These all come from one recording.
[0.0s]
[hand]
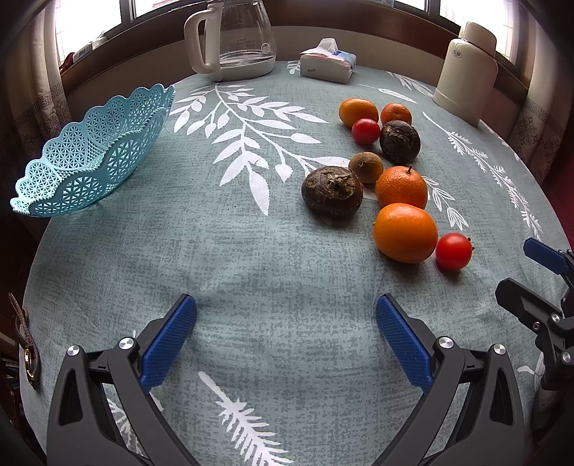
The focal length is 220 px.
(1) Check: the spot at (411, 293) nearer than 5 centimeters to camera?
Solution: no
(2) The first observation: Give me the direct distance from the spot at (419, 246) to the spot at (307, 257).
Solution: about 6.6 centimeters
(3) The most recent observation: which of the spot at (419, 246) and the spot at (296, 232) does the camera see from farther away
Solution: the spot at (296, 232)
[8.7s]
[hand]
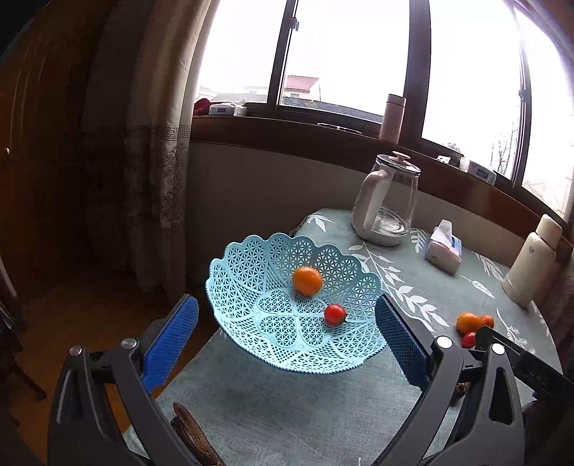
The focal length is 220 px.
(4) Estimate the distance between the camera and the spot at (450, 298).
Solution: about 32.1 centimeters
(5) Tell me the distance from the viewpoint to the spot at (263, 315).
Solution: about 25.1 centimeters
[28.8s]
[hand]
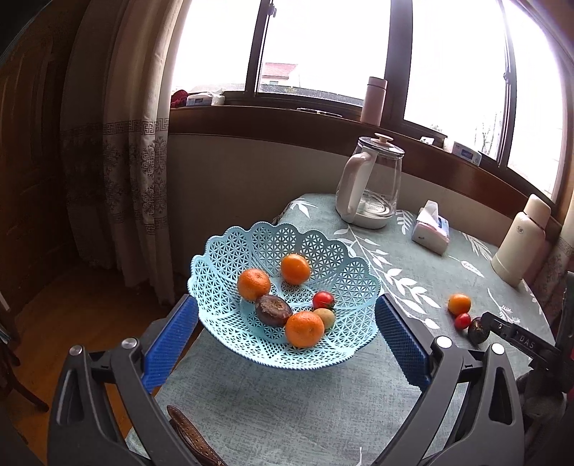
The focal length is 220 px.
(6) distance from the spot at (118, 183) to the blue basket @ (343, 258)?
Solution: about 92.5 centimeters
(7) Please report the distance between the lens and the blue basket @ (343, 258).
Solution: about 29.7 centimeters
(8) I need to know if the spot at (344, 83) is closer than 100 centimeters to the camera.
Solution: yes
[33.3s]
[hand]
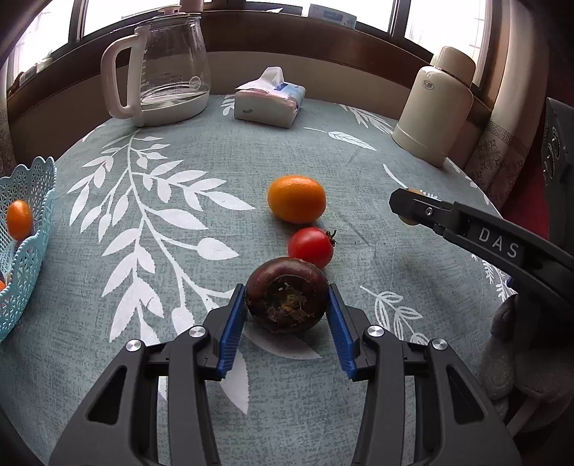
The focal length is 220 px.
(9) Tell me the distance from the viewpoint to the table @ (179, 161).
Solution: about 20.4 centimeters
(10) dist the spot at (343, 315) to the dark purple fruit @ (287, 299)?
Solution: about 2.8 centimeters
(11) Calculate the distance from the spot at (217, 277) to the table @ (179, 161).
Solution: about 14.3 centimeters
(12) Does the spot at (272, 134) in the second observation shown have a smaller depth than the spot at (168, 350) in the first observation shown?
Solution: no
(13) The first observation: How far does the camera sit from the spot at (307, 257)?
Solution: about 12.5 centimeters
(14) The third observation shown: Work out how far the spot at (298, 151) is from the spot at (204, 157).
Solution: about 35.7 centimeters
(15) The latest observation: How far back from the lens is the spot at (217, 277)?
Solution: about 13.3 centimeters
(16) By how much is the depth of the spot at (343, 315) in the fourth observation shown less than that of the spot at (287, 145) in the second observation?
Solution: 60.1 centimeters
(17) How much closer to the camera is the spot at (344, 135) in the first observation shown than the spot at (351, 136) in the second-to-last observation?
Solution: 38.6 centimeters
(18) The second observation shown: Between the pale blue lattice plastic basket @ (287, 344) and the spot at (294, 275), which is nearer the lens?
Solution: the pale blue lattice plastic basket @ (287, 344)
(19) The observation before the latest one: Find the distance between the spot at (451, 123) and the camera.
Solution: about 58.5 centimeters
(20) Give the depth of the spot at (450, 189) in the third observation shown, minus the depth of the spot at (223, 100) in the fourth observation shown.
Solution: 21.1 centimeters
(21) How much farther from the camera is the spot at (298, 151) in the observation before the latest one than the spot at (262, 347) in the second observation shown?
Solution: 46.1 centimeters
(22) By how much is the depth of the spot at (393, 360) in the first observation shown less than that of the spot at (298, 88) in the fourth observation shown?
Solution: 23.7 centimeters
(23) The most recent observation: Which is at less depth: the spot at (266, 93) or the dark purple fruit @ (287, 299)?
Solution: the dark purple fruit @ (287, 299)
